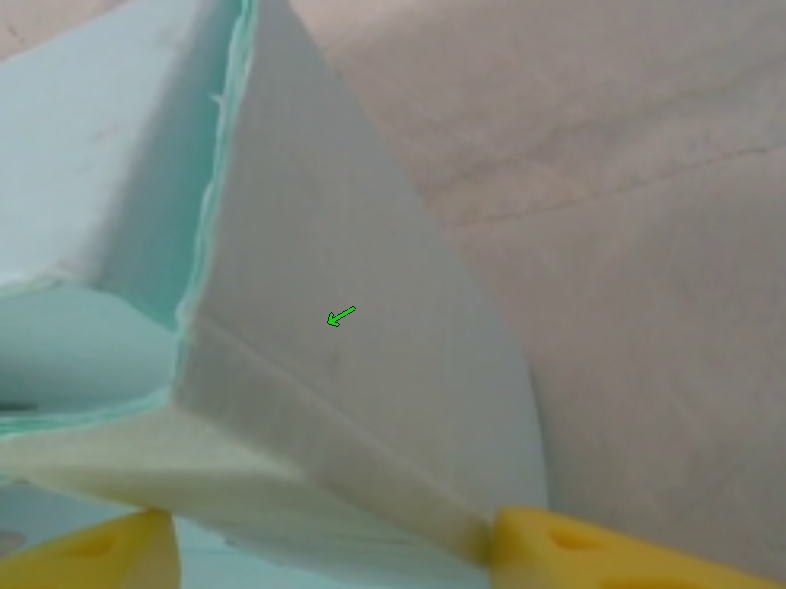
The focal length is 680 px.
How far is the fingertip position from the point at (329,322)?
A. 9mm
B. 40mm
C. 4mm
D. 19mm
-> B.
